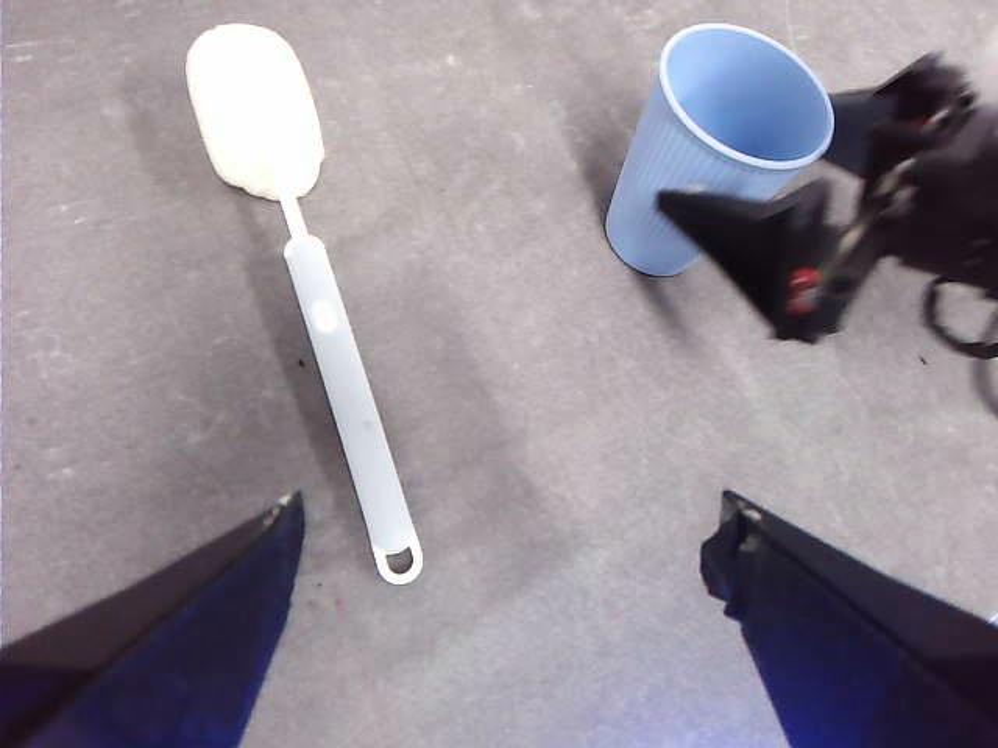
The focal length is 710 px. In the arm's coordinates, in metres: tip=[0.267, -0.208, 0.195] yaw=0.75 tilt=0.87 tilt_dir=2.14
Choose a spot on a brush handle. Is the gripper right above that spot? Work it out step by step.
Brush handle: at (340, 366)
Where the gripper would land: (419, 648)
Offset right in the image ≈ -0.044 m
Offset up in the image ≈ 0.114 m
Image right, in the arm's axes = (cos(yaw), sin(yaw)) = (cos(0.75), sin(0.75)) = (0.732, 0.682)
Image up, in the arm's axes = (-sin(yaw), cos(yaw)) = (-0.682, 0.732)
Move = offset right * image right + offset up * image up = -0.044 * (0.732, 0.682) + 0.114 * (-0.682, 0.732) = (-0.110, 0.053) m
Goal = tip + move = (0.267, -0.208) + (-0.110, 0.053) = (0.157, -0.155) m
Distance to move = sqrt((-0.110)^2 + 0.053^2) = 0.122 m
Lined up (within 0.02 m)? 0.122 >= 0.02, so no
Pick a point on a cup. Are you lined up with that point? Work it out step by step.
Cup: at (736, 117)
Where the gripper would land: (419, 648)
Offset right in the image ≈ 0.136 m
Offset up in the image ≈ 0.243 m
Image right, in the arm's axes = (cos(yaw), sin(yaw)) = (cos(0.75), sin(0.75)) = (0.732, 0.682)
Image up, in the arm's axes = (-sin(yaw), cos(yaw)) = (-0.682, 0.732)
Move = offset right * image right + offset up * image up = 0.136 * (0.732, 0.682) + 0.243 * (-0.682, 0.732) = (-0.066, 0.271) m
Goal = tip + move = (0.267, -0.208) + (-0.066, 0.271) = (0.201, 0.063) m
Distance to move = sqrt((-0.066)^2 + 0.271^2) = 0.279 m
Lined up (within 0.02 m)? 0.279 >= 0.02, so no
